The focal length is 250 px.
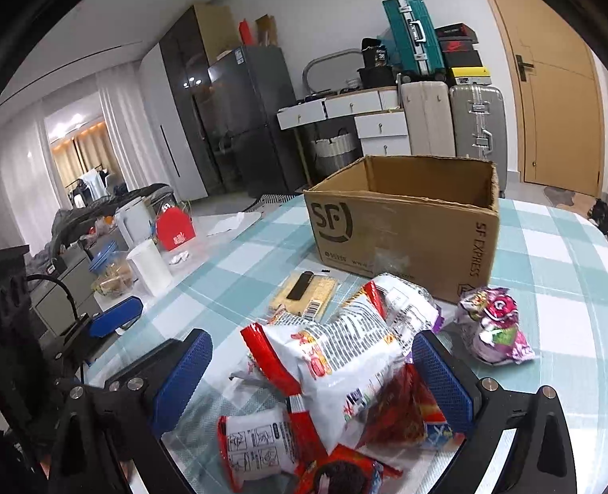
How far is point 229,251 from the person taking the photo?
1.453 feet

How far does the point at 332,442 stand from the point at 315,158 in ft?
7.107

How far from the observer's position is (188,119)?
2.468 metres

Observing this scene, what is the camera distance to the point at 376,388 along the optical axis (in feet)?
0.402

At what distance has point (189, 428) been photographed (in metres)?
0.163

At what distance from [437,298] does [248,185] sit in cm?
254.9

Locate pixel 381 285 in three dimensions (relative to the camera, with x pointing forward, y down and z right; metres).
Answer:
(0.196, 0.032, 0.065)

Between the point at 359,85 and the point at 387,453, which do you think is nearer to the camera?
the point at 387,453

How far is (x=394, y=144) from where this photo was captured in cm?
163.0

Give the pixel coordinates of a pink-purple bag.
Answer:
(496, 327)

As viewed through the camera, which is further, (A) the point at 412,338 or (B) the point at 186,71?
(B) the point at 186,71

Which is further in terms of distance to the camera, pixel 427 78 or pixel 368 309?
pixel 427 78

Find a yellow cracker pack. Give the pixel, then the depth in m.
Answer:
[304,293], 0.269 m

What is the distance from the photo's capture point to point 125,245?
2.825ft

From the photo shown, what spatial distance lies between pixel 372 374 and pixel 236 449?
0.392ft

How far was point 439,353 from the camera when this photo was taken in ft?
0.251

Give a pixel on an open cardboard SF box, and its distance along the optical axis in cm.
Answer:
[404, 228], 20.8 cm

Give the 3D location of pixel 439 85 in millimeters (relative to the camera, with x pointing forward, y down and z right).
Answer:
(1189, -1097, 877)

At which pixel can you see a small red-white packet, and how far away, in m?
(256,443), 0.134 m

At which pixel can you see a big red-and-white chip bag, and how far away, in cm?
(340, 359), 12.8 cm

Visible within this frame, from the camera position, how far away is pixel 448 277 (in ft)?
0.654

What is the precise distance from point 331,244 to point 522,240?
29.3 cm
